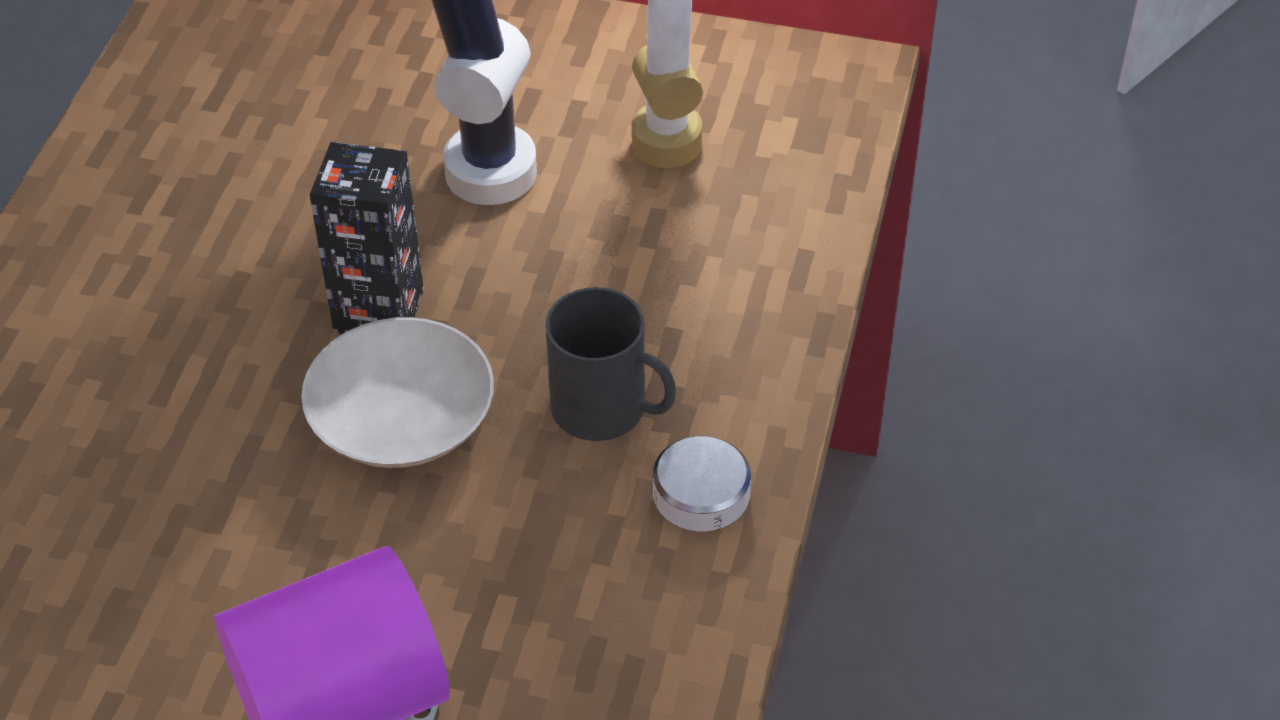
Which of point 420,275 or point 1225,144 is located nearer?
point 420,275

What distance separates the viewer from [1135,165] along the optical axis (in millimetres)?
3092

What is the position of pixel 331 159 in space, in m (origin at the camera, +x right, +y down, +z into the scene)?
(-0.273, -0.177, 1.828)

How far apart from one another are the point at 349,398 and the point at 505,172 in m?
0.30

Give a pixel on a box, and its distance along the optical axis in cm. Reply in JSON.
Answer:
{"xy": [366, 235], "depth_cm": 182.7}

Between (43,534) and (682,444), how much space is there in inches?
21.99

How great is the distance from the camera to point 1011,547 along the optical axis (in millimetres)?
2634

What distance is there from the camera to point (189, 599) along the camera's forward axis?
68.58 inches

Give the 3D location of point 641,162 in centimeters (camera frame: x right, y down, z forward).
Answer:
(0.2, -20.0, 208.8)

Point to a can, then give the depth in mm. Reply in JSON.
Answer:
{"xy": [701, 483], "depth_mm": 1776}

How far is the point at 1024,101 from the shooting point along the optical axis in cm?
318.6

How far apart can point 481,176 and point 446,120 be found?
0.13 m

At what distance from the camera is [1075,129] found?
3144 mm

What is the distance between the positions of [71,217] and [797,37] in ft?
2.55

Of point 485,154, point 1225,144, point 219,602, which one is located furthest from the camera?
point 1225,144

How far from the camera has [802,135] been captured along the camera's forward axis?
2.11 metres

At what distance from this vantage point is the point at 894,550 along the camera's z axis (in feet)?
8.63

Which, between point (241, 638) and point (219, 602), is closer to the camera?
point (241, 638)

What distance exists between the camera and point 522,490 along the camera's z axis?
1.82 meters
